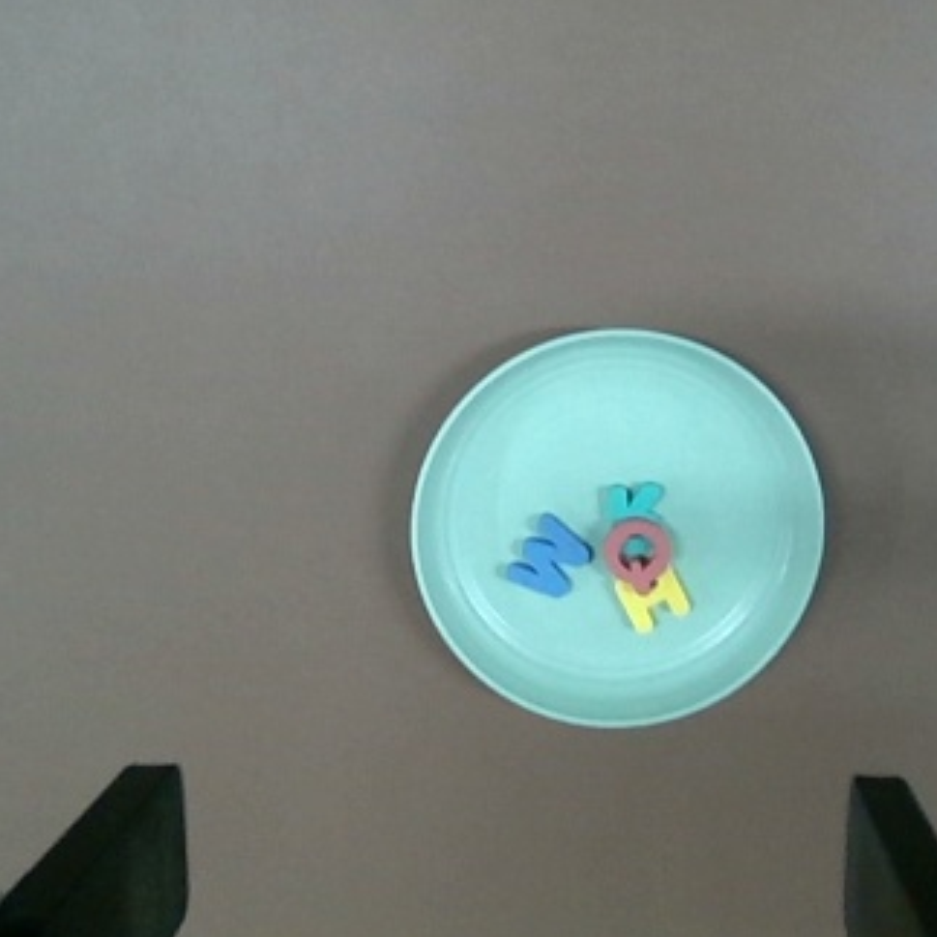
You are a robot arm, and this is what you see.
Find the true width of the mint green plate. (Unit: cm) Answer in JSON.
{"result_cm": 20.0}

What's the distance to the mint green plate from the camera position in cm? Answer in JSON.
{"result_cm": 55.5}

